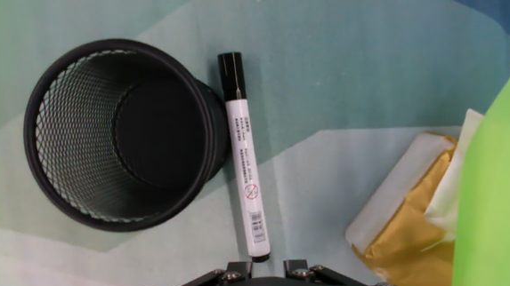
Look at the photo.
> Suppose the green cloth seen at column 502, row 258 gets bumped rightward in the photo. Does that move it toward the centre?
no
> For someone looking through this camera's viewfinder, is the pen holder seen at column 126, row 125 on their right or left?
left
